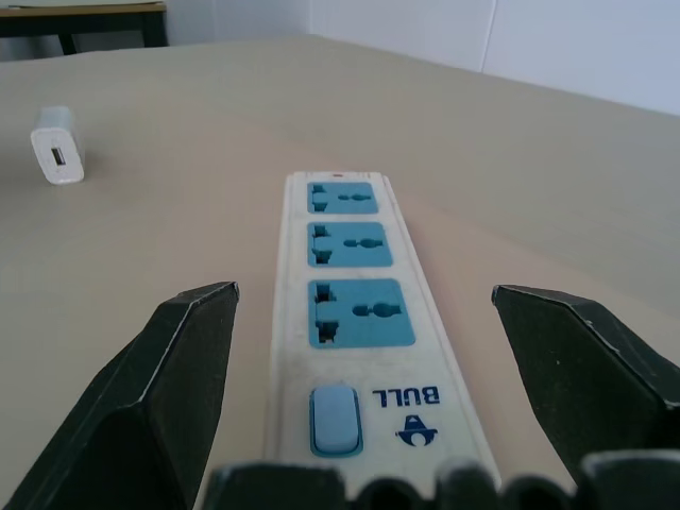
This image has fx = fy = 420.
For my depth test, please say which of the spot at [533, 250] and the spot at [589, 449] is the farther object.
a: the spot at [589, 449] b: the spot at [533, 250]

b: the spot at [533, 250]

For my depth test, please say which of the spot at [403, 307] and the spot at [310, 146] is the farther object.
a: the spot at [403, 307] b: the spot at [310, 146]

b: the spot at [310, 146]

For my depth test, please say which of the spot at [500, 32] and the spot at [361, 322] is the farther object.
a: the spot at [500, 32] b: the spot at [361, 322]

a: the spot at [500, 32]

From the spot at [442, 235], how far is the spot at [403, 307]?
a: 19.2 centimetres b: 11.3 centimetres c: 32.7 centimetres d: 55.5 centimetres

b: 11.3 centimetres

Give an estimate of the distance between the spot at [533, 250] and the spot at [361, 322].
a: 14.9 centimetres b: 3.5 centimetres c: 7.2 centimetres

a: 14.9 centimetres

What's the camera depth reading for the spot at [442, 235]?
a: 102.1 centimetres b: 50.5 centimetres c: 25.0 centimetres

c: 25.0 centimetres

